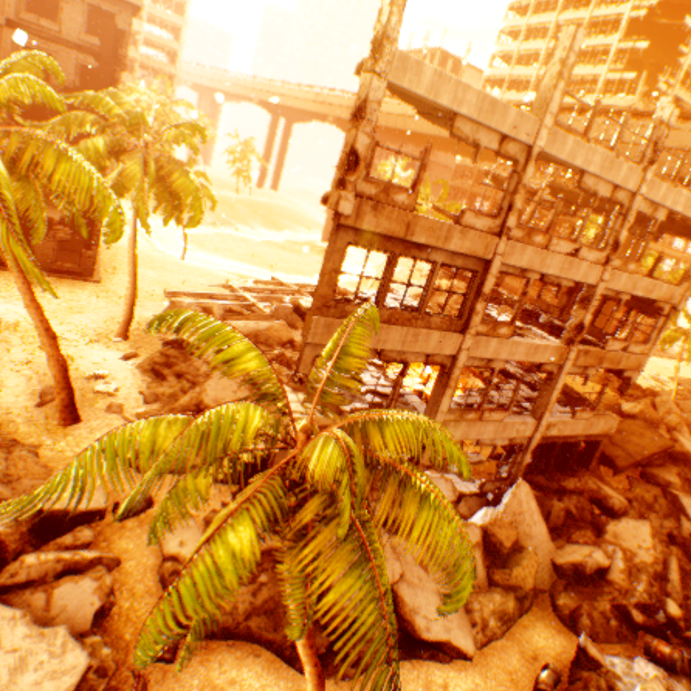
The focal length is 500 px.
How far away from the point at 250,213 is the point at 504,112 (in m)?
68.3

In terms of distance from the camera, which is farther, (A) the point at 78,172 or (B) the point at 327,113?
(B) the point at 327,113

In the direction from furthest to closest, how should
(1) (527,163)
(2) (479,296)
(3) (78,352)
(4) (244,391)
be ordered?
(3) (78,352) → (4) (244,391) → (2) (479,296) → (1) (527,163)

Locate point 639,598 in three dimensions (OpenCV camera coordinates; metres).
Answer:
(9.26, 7.90, 14.99)

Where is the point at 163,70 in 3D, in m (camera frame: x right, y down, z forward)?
(-23.82, -36.98, 67.59)

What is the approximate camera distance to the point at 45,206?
15439 mm

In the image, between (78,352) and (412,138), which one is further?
(412,138)

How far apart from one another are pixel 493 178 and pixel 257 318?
52.3ft

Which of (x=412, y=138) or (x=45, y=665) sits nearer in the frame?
(x=45, y=665)

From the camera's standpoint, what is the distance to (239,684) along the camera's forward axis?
11673 millimetres

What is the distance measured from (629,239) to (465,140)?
3067cm

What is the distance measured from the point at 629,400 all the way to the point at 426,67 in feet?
98.8

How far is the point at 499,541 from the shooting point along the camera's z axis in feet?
50.3

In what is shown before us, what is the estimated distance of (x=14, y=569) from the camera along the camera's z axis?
37.7ft

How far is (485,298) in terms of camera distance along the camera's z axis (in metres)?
14.0

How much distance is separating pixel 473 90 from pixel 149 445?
1008 cm

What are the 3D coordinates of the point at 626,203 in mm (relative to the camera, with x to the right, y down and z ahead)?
(9208, -4649, 14926)

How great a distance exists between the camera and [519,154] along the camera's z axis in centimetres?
1249

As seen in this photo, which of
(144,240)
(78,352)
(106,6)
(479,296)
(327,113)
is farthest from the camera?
(327,113)

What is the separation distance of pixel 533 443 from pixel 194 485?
14.0 m

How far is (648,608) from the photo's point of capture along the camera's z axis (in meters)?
14.8

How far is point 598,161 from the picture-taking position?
13.6 metres

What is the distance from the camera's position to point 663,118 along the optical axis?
14.0 m
